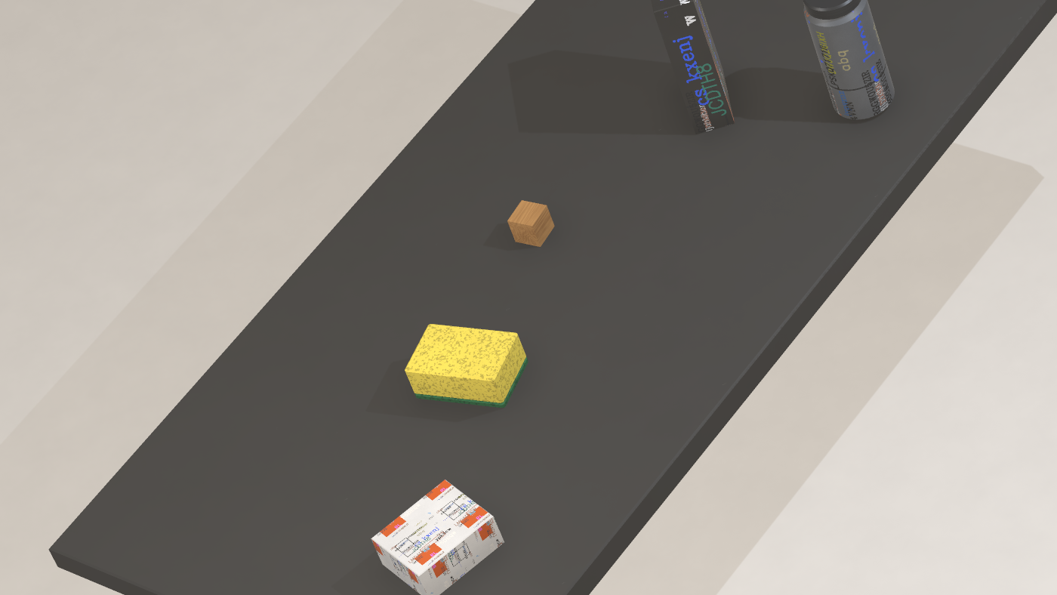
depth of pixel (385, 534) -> about 4.17m
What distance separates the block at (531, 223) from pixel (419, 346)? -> about 0.18m
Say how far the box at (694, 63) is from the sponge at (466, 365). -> about 0.39m
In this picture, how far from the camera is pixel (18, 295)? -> about 5.56m
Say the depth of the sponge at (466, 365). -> about 4.30m
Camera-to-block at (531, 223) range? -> about 4.43m
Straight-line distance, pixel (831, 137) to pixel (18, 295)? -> about 1.45m
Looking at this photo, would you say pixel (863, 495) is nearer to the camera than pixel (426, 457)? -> no
